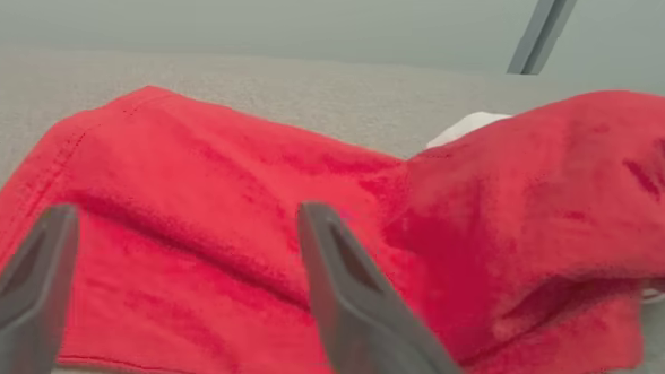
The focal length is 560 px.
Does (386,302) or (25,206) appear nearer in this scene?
(386,302)

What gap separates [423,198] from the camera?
0.273 m

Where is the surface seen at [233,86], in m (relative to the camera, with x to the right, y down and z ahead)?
(-0.070, -0.072, 0.397)

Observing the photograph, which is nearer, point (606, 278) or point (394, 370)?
point (394, 370)

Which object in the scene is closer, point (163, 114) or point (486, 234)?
point (486, 234)

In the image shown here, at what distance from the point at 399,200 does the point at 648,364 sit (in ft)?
0.392

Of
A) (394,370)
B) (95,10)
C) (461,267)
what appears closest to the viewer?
(394,370)

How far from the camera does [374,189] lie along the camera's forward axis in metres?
0.305

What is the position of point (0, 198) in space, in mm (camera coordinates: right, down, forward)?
(-148, 7, 229)

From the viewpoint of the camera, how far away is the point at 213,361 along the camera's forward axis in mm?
210

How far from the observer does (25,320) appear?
7.2cm

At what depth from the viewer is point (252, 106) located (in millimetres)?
373

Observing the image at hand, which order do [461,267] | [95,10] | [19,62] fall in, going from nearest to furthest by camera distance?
[461,267] → [19,62] → [95,10]

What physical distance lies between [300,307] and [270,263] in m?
0.021

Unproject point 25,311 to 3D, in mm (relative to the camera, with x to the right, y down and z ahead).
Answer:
(-42, 18, 73)

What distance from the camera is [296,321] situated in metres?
0.232

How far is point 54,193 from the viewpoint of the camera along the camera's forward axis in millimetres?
238

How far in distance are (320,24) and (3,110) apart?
50.8 cm

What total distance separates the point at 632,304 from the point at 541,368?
0.121 feet

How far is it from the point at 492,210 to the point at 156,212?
0.136m

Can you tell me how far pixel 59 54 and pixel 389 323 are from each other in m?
0.388

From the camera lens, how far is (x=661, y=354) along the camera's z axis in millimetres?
281

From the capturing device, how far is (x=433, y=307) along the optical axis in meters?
0.245
